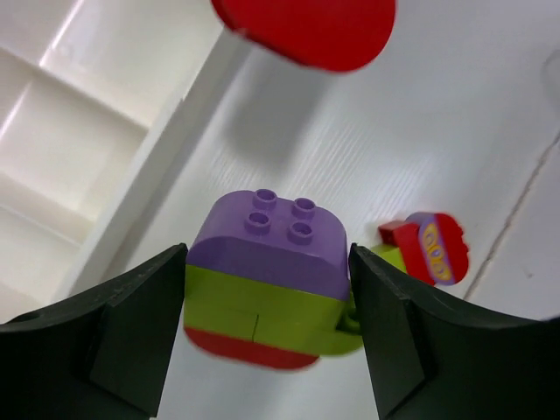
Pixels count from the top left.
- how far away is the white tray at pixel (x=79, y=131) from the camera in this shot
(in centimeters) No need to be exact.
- about 27 centimetres
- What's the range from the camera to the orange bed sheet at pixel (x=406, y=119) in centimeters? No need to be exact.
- I don't see any orange bed sheet in this image.
